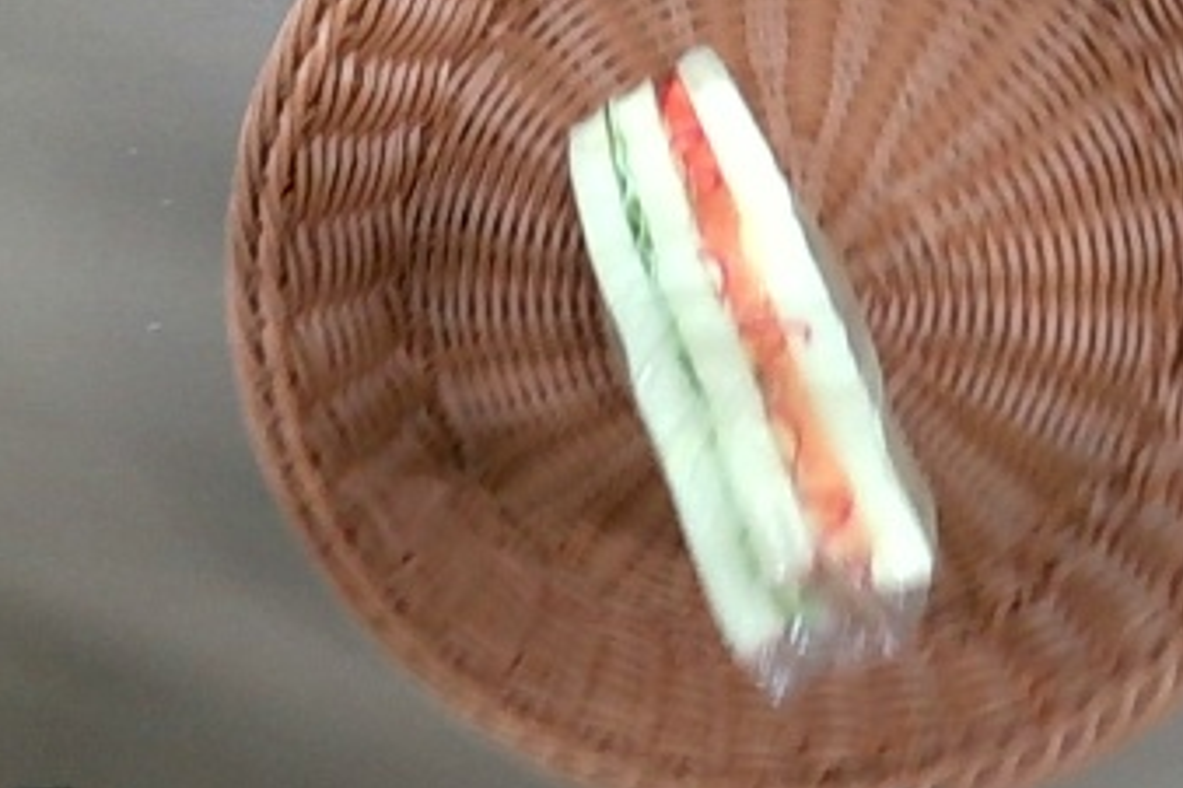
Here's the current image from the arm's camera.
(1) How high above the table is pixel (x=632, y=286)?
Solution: 2.7 inches
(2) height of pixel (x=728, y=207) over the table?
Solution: 2.7 inches
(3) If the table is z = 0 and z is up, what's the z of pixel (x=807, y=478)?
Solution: 4.5 inches
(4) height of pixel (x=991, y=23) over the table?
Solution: 0.6 inches
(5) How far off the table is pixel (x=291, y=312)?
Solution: 1.9 inches
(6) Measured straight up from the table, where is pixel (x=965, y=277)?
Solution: 0.7 inches
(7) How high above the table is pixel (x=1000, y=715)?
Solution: 1.7 inches
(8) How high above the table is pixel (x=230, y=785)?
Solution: 0.0 inches
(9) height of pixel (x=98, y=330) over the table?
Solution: 0.0 inches
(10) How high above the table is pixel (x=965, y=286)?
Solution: 0.7 inches
